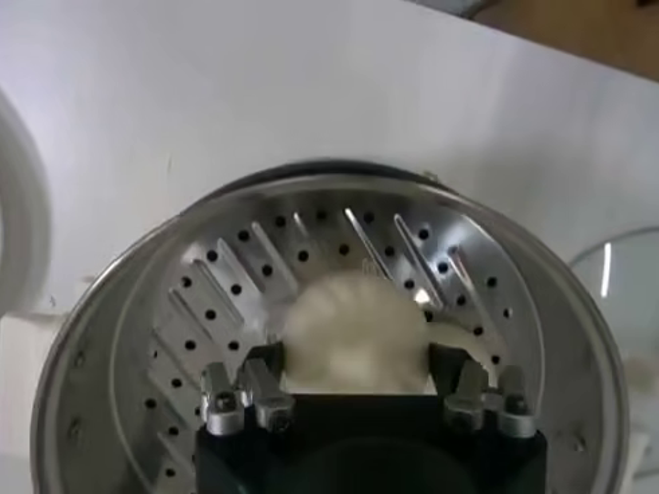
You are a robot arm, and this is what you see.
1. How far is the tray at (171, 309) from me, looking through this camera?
26.9 cm.
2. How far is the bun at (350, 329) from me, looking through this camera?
22.2 cm.
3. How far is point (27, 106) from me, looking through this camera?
37.3 cm.
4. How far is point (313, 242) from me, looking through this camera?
26.2 cm.
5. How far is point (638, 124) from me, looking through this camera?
39.7 cm.
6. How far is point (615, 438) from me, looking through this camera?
22.4 cm.
